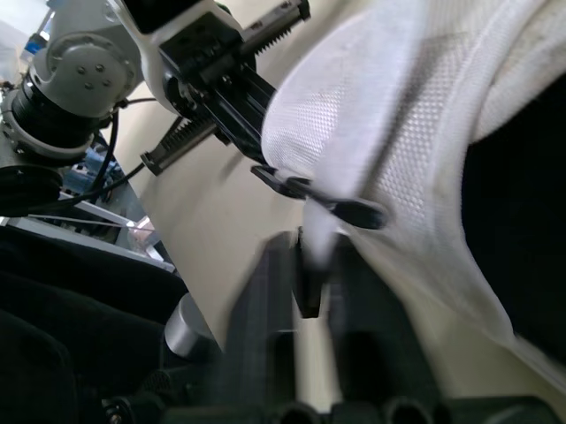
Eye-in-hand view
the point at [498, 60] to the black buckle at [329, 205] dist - 4.4 centimeters
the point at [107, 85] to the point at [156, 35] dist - 7.4 centimeters
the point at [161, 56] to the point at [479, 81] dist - 16.3 centimeters
